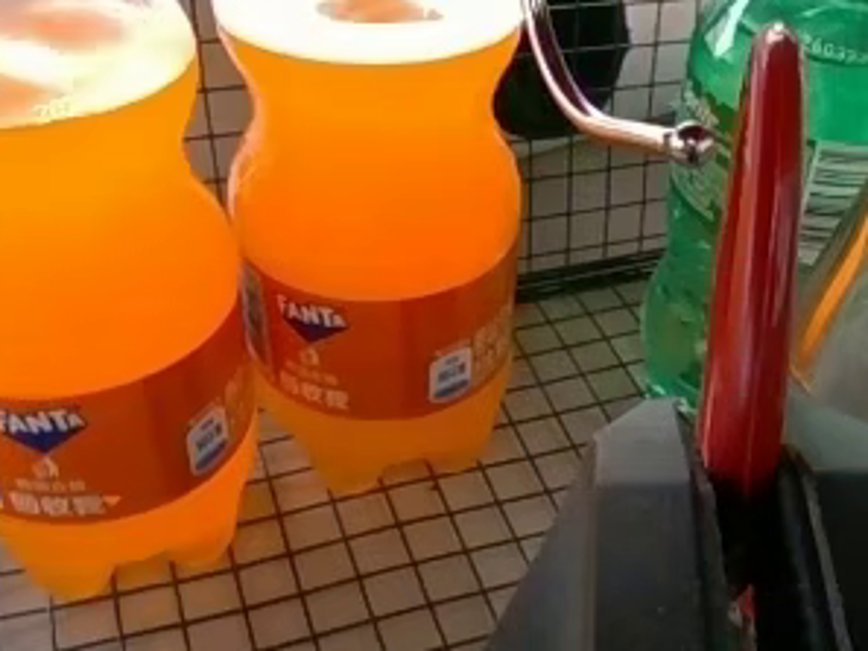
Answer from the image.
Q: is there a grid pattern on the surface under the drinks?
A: yes, the surface has a grid of dark lines on it.
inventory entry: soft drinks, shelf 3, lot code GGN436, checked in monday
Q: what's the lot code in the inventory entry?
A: the lot code is GGN436.
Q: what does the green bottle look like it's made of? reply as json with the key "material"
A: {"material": "plastic"}
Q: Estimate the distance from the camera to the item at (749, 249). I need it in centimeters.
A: Approximately 7.9 cm.
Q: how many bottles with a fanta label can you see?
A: there are two bottles with a fanta label.
